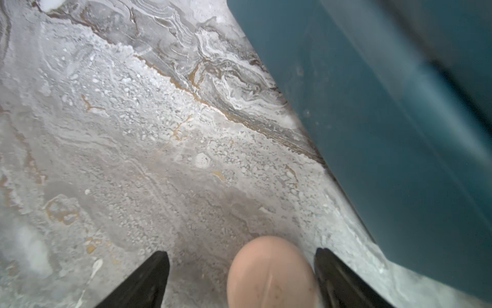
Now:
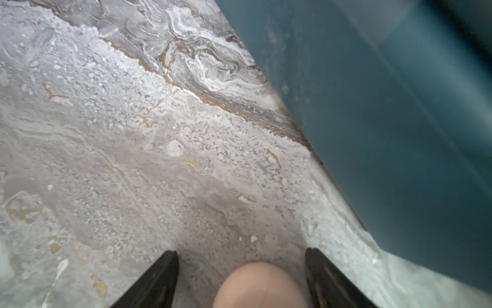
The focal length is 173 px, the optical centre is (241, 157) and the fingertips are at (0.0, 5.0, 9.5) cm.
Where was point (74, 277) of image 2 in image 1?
[108, 276]
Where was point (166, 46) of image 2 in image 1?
[196, 66]
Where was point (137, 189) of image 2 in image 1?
[167, 197]
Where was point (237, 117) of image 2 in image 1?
[258, 134]
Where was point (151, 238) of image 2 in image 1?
[179, 242]
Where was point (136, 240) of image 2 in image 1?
[165, 244]
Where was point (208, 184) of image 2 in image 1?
[232, 195]
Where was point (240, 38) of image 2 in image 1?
[262, 63]
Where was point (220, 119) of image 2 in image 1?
[244, 135]
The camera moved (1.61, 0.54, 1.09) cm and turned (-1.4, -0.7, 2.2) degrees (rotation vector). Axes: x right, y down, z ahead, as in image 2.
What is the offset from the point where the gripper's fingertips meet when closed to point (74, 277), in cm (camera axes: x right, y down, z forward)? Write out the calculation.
In image 1: (108, 276)
Lens distortion: small
Corrected for the turn = (108, 276) rotated by (1.4, 0.7, -2.2) degrees = (118, 274)
Parallax in x = 118 - 74 = 44 px
Pixels from centre = 118 - 241 = -123 px
Depth = (focal length * move right - pixels from centre * move ahead) / parallax = (173 * 1.61 - (-123) * 1.09) / 44 = (278.53 - (-134.07)) / 44 = 412.6 / 44 = 9.4 cm
Right of the camera: about -9.2 cm
Down from the camera: about 6.1 cm
From the fingertips = (right, down, depth) - fingertips = (-9.2, 6.1, 9.4) - (0.0, 5.0, 9.5) = (-9.2, 1.1, -0.1) cm
If I closed now, would that point be between the fingertips? no
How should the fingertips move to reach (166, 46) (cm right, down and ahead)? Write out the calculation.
In image 1: (196, 66)
Lens distortion: small
Corrected for the turn = (196, 66) rotated by (1.4, 0.7, -2.2) degrees = (194, 63)
Parallax in x = 194 - 166 = 28 px
Pixels from centre = 194 - 241 = -47 px
Depth = (focal length * move right - pixels from centre * move ahead) / parallax = (173 * 1.61 - (-47) * 1.09) / 28 = (278.53 - (-51.23)) / 28 = 329.76 / 28 = 11.8 cm
Right of the camera: about -5.1 cm
Down from the camera: about -7.1 cm
From the fingertips = (right, down, depth) - fingertips = (-5.1, -7.1, 11.8) - (0.0, 5.0, 9.5) = (-5.1, -12.1, 2.3) cm
If I closed now, would that point be between the fingertips? no
